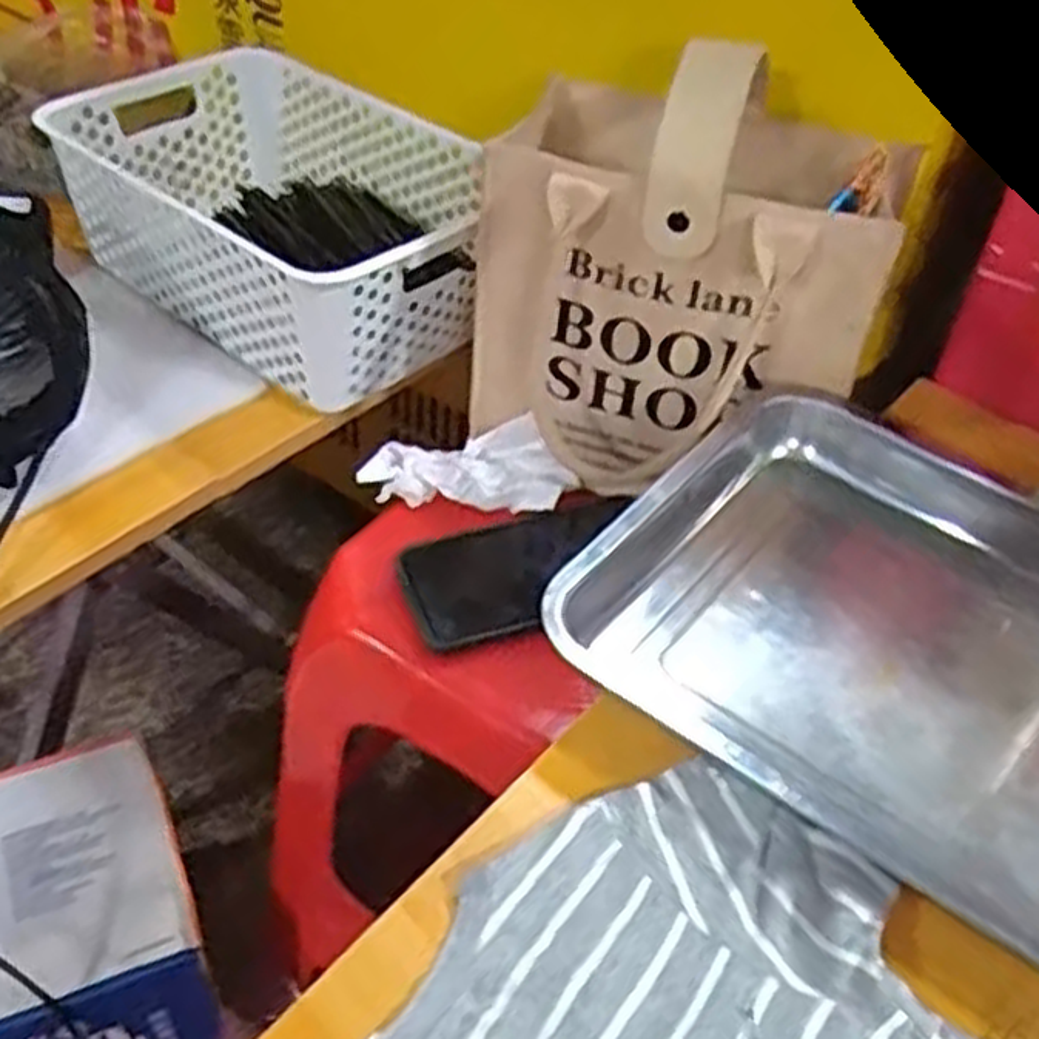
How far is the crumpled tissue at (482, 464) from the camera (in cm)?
70.2
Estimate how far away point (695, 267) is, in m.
0.580
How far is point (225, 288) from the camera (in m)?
0.724
